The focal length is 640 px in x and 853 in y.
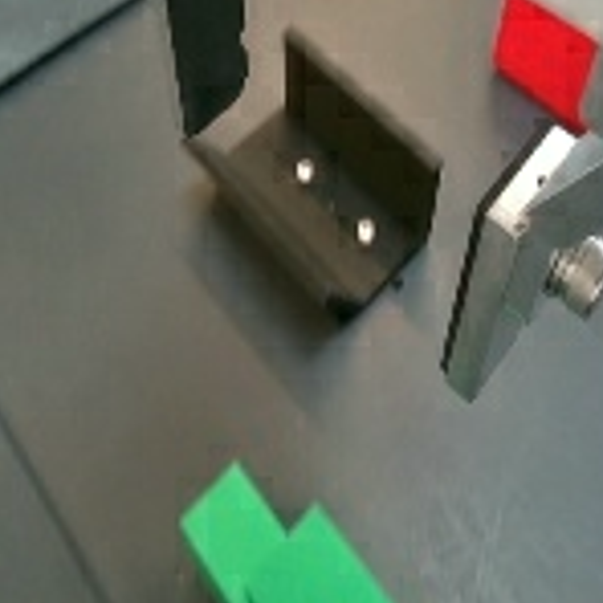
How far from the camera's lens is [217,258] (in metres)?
0.377

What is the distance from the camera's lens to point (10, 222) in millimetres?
394

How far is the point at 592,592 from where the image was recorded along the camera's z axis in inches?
11.18

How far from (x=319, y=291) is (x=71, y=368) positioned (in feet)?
0.463

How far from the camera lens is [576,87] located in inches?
15.82

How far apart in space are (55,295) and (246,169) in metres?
0.128

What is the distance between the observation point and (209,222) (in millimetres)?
390

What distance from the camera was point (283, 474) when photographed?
31.4 cm

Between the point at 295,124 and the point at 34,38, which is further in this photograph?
the point at 34,38

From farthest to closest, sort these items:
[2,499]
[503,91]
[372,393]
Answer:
[503,91]
[372,393]
[2,499]

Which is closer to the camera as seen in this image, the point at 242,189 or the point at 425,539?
the point at 425,539

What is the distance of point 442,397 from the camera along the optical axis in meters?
0.331

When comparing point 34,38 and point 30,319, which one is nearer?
point 30,319

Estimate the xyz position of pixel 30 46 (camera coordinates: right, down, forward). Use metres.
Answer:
(-0.192, -0.135, 0.453)

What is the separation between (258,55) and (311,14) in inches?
2.01

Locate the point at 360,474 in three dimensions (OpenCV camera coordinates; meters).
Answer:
(0.029, 0.065, 0.313)

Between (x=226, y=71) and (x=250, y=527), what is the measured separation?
0.141m

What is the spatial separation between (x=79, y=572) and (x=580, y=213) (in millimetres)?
252

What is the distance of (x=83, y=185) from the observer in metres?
0.407

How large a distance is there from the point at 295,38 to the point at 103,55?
16.0 centimetres

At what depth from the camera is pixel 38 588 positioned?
0.264 m

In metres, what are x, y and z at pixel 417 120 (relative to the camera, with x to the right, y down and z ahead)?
(0.077, -0.089, 0.425)

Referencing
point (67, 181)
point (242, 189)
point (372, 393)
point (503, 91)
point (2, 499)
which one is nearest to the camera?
point (2, 499)
